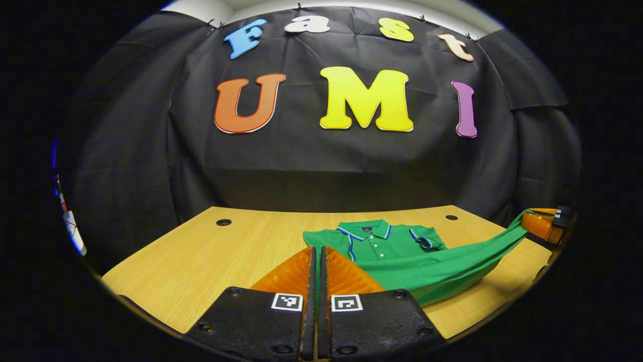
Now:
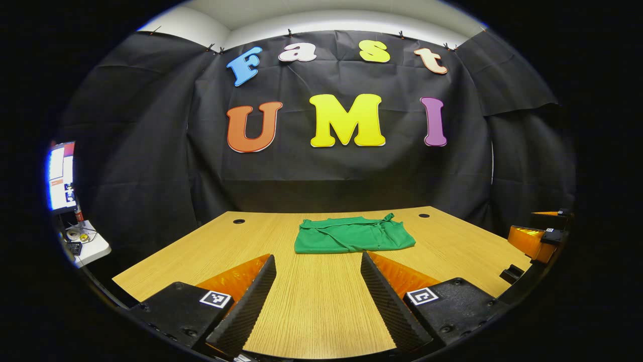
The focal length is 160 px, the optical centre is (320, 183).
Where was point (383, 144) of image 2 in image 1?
[410, 129]
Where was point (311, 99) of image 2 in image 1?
[323, 71]
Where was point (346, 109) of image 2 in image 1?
[367, 85]
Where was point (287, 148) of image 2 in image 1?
[289, 129]
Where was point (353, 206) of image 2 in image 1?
[370, 205]
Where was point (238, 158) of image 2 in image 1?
[226, 140]
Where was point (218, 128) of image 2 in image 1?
[205, 105]
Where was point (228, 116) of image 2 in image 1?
[218, 90]
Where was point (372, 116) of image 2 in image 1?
[398, 96]
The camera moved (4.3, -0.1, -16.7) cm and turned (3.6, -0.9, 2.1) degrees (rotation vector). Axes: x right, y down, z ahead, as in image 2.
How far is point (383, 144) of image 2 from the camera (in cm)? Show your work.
Match in image 1: (410, 129)
Lens distortion: too large to triangulate
Estimated depth ~ 67.2 cm
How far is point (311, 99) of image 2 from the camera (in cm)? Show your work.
Match in image 1: (323, 71)
Lens distortion: too large to triangulate
Estimated depth ~ 66.5 cm
